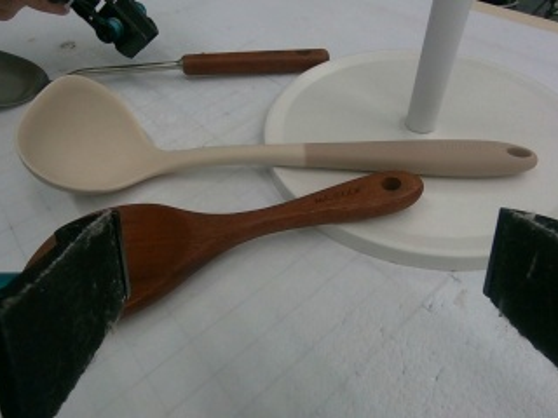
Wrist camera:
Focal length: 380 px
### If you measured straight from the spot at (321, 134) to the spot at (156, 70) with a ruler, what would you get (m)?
Around 0.18m, point to point.

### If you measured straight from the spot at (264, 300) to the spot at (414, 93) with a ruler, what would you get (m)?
Around 0.16m, point to point.

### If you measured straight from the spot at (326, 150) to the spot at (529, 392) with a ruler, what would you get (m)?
Around 0.15m, point to point.

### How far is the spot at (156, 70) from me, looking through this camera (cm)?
The camera is 34cm from the spot at (156, 70).

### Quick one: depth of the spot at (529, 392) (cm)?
About 16cm from the camera.

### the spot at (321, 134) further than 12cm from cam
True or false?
True.

